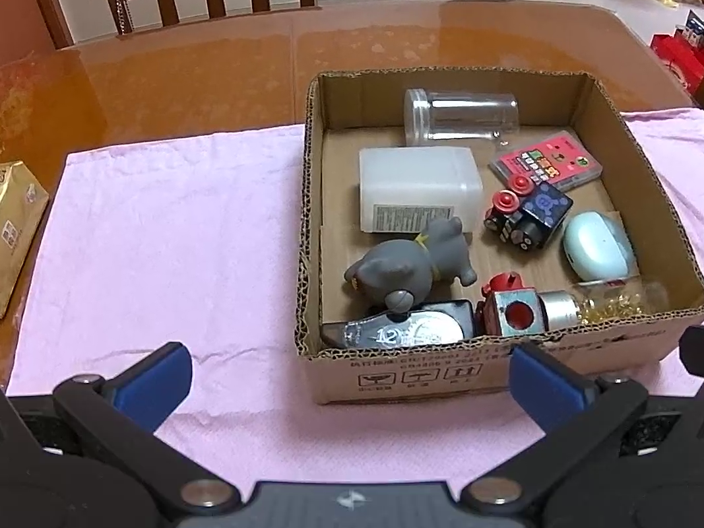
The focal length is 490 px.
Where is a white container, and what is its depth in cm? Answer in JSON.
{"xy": [409, 188], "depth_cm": 32.2}
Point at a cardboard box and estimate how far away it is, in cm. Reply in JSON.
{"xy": [354, 110], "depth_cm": 41.5}
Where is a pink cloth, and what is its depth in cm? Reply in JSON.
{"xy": [175, 238], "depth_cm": 37.6}
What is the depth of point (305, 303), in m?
0.253
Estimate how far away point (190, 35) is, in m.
0.578
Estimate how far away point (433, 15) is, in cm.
59.0
